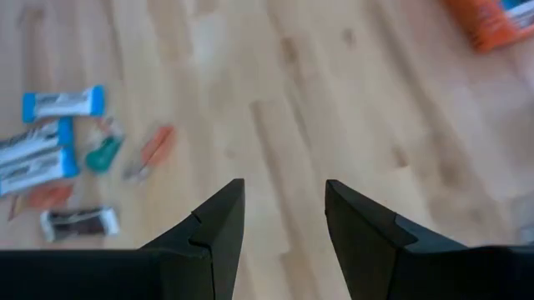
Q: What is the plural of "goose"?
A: Geese
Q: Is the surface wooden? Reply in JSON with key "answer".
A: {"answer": "yes"}
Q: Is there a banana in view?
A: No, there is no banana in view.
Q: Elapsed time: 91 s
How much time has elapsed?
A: 91 seconds
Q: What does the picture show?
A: A blurry view past two black gripper fingers of a light wooden surface, with several small wrapped items on the left and an orange package at the top right.
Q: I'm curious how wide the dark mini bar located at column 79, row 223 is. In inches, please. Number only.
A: 1.0
